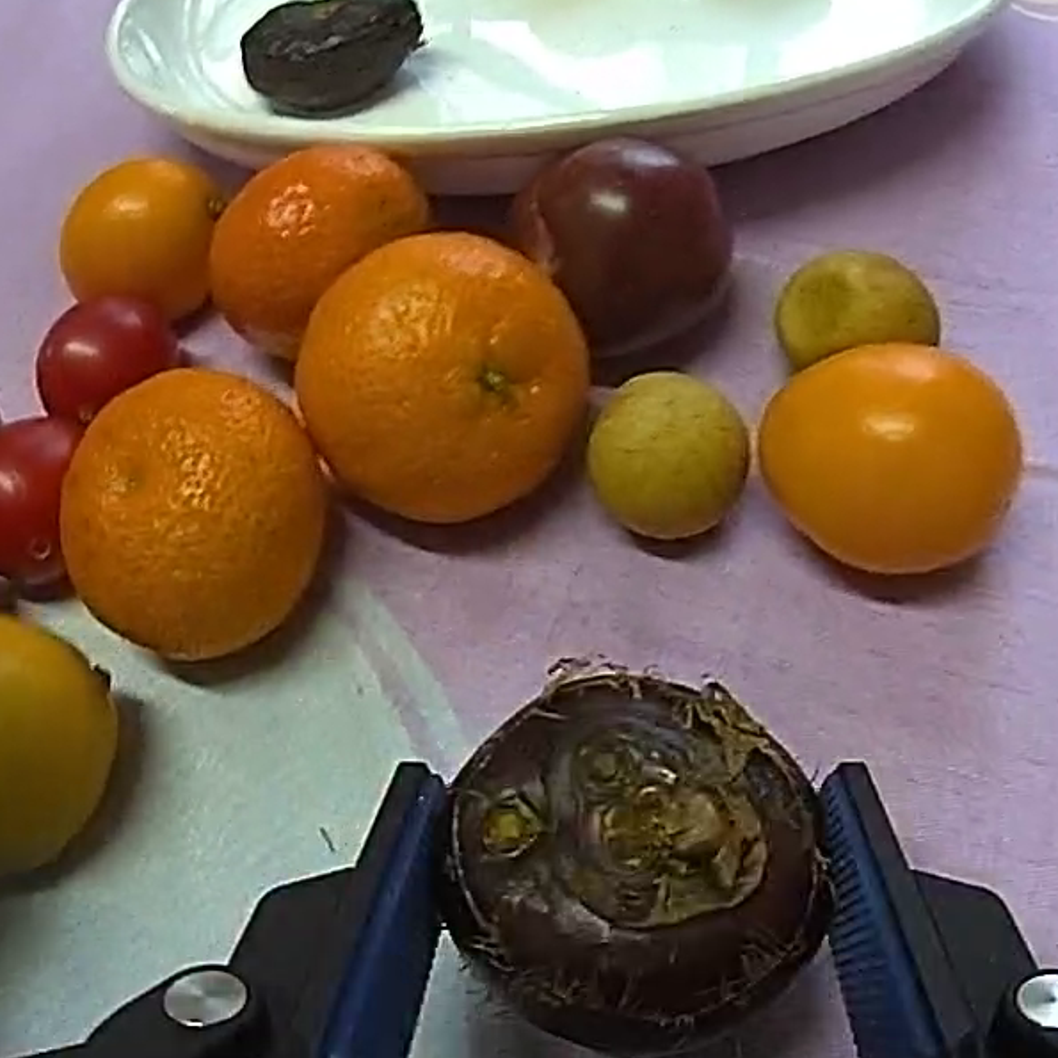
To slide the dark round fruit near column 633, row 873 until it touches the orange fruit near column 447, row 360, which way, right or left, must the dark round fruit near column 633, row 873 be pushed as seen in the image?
Left.
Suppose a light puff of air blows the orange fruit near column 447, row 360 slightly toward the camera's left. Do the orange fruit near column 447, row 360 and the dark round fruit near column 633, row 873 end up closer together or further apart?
Further apart.
